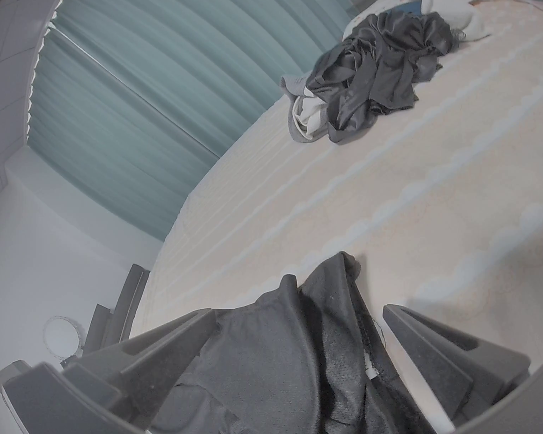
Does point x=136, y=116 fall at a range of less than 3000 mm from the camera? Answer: yes
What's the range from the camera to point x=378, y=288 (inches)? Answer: I'd estimate 4.5 in.
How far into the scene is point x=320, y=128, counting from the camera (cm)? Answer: 28.9 cm.
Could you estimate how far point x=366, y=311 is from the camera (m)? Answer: Estimated at 0.110 m.
